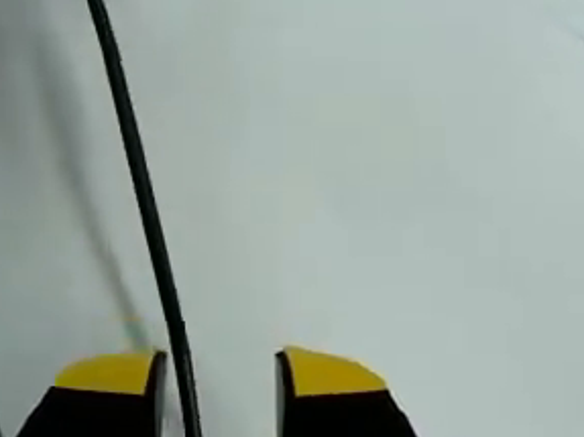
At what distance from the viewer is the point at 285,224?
23.1 cm

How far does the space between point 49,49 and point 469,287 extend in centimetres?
33.8

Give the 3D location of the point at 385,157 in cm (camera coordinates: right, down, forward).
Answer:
(5.8, -3.5, 25.9)

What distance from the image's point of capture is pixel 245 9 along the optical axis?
12.61 inches

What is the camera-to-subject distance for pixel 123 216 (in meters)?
0.221

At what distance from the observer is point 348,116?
0.272 meters

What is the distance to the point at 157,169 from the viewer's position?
238mm

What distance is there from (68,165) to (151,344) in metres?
0.122

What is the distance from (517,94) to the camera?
30.2cm

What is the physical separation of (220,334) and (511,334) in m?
0.155

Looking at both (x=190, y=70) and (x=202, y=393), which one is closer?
(x=202, y=393)

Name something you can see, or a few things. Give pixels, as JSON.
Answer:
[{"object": "cable", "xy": [151, 228]}]

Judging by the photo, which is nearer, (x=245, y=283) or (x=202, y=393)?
(x=202, y=393)

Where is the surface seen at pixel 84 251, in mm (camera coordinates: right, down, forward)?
(-108, 20, 209)

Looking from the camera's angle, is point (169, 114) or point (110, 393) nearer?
point (110, 393)

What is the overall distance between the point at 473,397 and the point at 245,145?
19.2 centimetres

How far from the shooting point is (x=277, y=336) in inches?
7.94

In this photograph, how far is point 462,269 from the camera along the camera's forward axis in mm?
227
